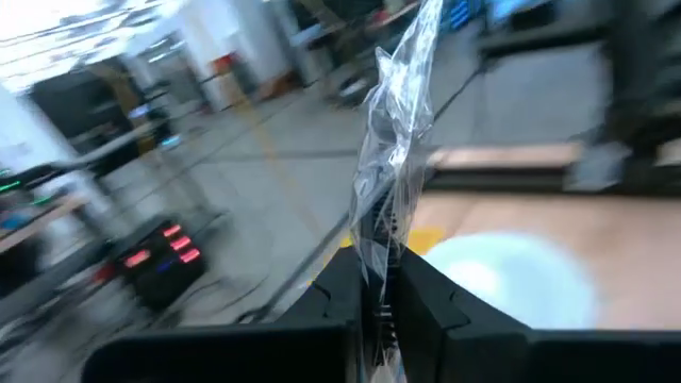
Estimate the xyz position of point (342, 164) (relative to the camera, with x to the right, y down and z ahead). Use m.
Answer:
(-0.011, -0.281, 3.151)

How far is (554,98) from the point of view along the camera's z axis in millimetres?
2715

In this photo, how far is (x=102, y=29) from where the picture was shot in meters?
4.291

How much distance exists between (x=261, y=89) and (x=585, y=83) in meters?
4.915

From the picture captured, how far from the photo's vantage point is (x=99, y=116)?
7.783 feet

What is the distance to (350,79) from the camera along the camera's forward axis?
4.882 metres

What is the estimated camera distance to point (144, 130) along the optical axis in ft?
8.286

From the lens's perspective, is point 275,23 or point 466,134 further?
point 275,23

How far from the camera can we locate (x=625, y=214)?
471 millimetres

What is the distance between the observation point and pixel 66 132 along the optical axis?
7.430 feet

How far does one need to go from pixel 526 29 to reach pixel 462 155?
1.462 feet

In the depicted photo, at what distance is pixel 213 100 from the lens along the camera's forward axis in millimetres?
5717

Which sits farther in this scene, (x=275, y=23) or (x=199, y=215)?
(x=275, y=23)

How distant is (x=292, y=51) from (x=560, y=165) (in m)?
5.896

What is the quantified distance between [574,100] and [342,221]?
198.5 centimetres

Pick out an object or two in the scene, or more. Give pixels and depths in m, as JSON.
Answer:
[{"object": "plastic wrap", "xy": [380, 239], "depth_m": 0.087}, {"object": "packet", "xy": [399, 117], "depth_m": 0.091}]

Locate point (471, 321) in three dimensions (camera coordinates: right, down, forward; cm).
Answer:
(2.3, 2.2, 6.0)

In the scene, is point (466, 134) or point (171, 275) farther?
point (466, 134)
